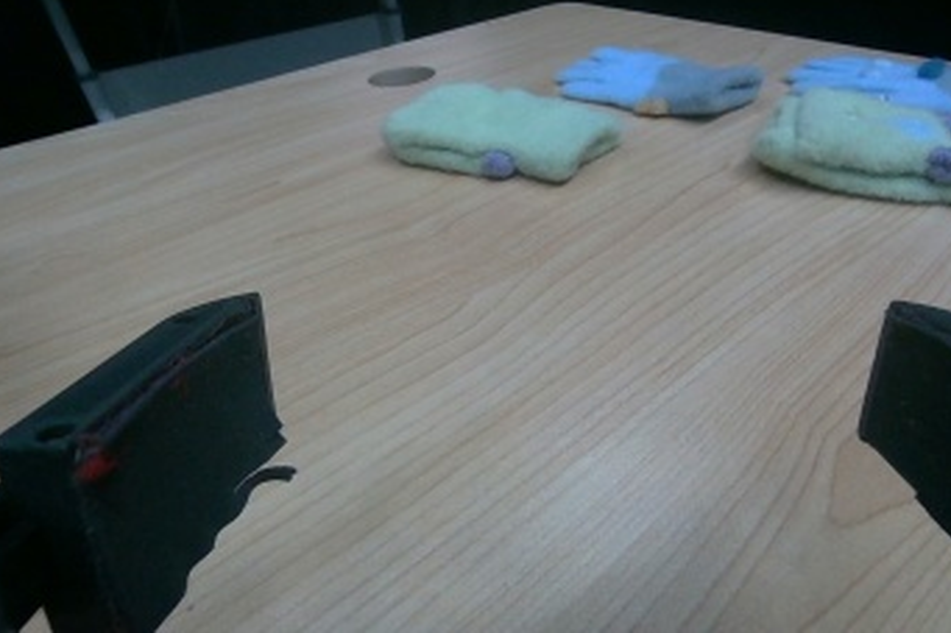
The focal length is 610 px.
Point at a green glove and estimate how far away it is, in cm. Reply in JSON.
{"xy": [500, 132], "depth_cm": 29.7}
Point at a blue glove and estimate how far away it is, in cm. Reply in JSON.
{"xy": [662, 79], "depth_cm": 36.2}
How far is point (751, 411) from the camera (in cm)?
16.9
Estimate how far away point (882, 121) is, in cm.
26.2
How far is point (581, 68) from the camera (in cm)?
40.6
